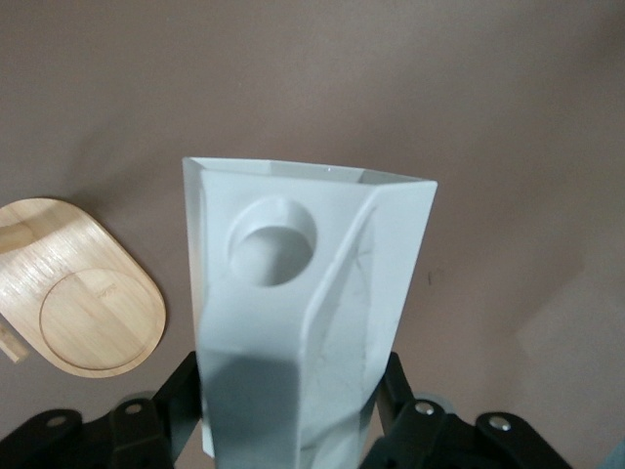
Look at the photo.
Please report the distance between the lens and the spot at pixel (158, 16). Approximately 41.2 centimetres.
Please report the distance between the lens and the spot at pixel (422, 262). Approximately 53.8 centimetres.
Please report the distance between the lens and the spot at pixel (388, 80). Approximately 49.2 centimetres.
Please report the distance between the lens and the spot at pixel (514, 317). Approximately 59.6 centimetres.
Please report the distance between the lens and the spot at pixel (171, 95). Approximately 42.6 centimetres.
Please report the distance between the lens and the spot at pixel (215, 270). Approximately 10.7 centimetres.
